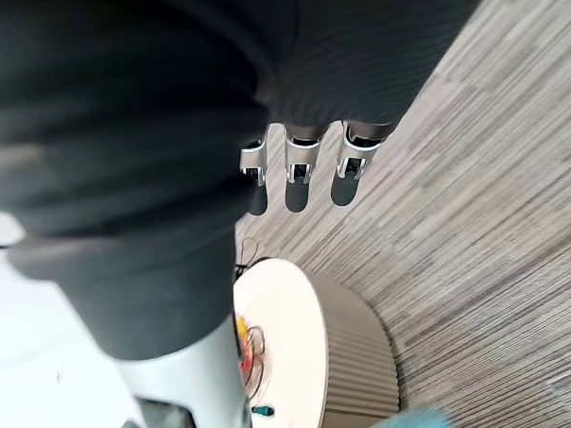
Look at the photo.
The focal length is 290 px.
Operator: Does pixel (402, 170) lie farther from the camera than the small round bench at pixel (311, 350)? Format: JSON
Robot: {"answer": true}
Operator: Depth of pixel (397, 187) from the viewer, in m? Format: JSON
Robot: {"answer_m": 0.944}
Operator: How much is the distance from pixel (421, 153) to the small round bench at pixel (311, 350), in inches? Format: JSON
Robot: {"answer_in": 27.4}
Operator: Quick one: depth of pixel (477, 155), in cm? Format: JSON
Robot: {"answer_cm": 76.6}
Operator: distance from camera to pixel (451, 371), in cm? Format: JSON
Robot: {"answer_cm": 59.5}
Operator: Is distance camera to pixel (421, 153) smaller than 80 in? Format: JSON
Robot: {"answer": true}
